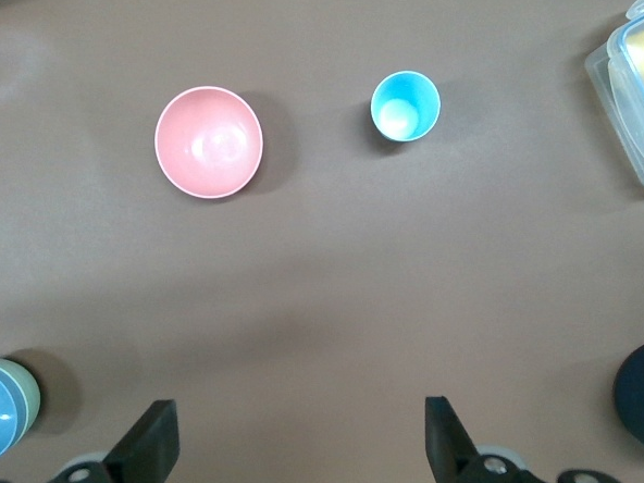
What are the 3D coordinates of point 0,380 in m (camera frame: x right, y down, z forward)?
(-0.419, 0.181, 0.550)

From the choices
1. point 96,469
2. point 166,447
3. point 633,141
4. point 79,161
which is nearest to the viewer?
point 96,469

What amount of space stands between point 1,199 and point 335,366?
53.0 centimetres

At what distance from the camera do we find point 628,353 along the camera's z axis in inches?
21.74

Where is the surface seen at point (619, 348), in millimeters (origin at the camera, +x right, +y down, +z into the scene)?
(403, 145, 552)

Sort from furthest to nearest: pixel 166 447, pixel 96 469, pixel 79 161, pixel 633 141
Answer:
pixel 79 161, pixel 633 141, pixel 166 447, pixel 96 469

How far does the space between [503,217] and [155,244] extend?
0.475 m

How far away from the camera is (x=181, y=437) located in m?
0.616

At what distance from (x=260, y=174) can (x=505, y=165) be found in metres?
0.322

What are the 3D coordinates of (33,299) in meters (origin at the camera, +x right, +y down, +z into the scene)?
(-0.420, 0.085, 0.614)

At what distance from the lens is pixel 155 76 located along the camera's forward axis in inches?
22.43

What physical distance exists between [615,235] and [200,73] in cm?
58.6

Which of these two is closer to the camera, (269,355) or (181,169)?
(181,169)

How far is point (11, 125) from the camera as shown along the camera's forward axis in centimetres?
59.4

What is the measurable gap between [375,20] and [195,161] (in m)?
0.296

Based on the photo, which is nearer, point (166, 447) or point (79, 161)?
point (166, 447)

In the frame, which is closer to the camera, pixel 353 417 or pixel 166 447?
pixel 166 447

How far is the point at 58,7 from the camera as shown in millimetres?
572

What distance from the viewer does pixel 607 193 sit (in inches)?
21.03

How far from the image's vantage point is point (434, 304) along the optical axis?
56.7cm

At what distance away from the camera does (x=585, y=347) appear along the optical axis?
556 millimetres

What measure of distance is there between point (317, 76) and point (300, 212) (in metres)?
0.179

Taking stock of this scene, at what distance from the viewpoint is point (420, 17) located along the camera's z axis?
1.751 feet
